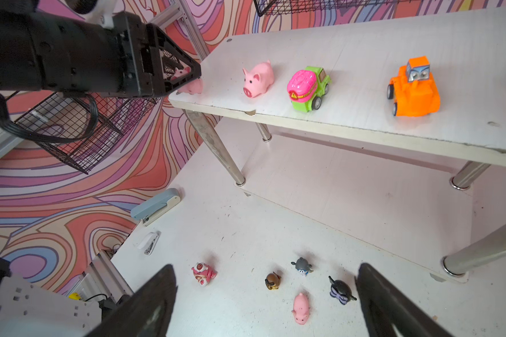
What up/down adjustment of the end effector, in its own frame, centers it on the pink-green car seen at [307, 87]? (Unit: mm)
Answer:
For the arm to point straight at the pink-green car seen at [307, 87], its up/down shift in gripper coordinates is 67 mm up.
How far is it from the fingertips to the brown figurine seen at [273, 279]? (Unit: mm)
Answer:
The fingertips are 373 mm from the brown figurine seen at [273, 279].
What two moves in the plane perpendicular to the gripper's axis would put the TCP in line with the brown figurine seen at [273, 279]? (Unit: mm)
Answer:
To center the brown figurine seen at [273, 279] on the tool axis, the gripper moves 16 mm to the right and 308 mm down.
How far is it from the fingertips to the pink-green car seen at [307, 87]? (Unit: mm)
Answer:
The fingertips are 162 mm from the pink-green car seen at [307, 87].
